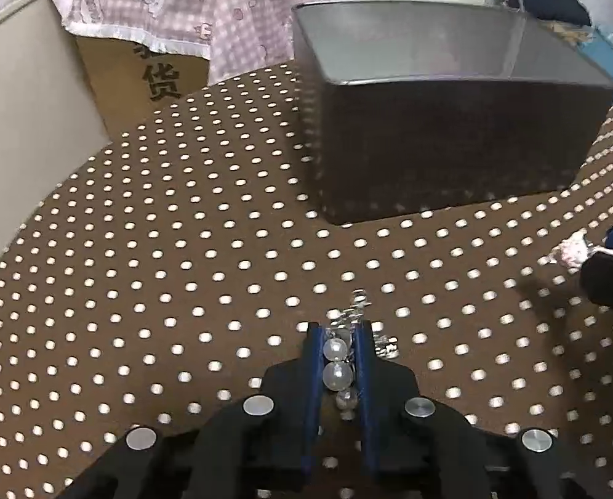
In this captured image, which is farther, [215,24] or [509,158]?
[215,24]

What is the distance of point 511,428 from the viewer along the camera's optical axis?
108mm

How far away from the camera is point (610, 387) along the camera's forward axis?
109 mm

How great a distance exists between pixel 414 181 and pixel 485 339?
0.070 metres

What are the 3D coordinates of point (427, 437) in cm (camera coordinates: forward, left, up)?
(7.0, -2.4, -4.0)

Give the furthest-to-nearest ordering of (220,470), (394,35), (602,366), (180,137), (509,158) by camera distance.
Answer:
(180,137) → (394,35) → (509,158) → (602,366) → (220,470)

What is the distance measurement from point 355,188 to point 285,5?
963 millimetres

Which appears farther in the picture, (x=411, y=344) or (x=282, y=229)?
(x=282, y=229)

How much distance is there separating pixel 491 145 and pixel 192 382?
0.487 ft

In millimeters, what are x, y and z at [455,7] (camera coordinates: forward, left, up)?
(171, -81, 136)

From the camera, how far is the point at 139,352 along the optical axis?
0.135 m

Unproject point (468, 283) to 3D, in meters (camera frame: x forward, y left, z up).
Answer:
(0.145, -0.065, -0.014)

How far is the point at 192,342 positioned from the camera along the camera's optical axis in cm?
13.7

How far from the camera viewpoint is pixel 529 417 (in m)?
0.109

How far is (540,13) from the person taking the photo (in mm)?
927

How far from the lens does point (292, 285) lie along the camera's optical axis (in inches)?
5.89

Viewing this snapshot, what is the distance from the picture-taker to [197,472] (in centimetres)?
6.1

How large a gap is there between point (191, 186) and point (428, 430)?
15.9 cm

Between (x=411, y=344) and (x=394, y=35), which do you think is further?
(x=394, y=35)

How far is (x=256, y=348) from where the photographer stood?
0.135m

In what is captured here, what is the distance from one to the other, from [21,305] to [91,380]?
0.064m

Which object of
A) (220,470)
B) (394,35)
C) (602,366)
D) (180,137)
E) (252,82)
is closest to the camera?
(220,470)

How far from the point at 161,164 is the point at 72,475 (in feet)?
0.533
